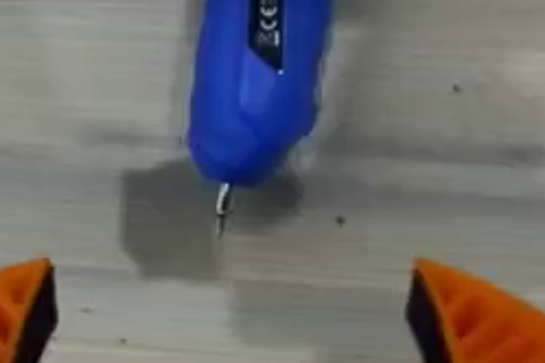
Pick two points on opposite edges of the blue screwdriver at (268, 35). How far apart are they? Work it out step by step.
Real size ≈ 4.6 cm
Opposite edges: (202, 26), (325, 44)
Size in pixels = √((325 - 202)² + (44 - 26)²) = 124 px
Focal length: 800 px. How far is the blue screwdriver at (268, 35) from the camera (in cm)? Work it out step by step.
Distance from the camera = focal length × real size / size in pixels = 800 × 4.6 / 124 = 29.7 cm
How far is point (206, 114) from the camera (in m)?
0.300
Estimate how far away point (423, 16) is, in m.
0.324
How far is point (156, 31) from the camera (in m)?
0.331
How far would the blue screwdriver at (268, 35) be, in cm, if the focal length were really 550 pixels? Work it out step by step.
Distance from the camera = focal length × real size / size in pixels = 550 × 4.6 / 124 = 20.4 cm
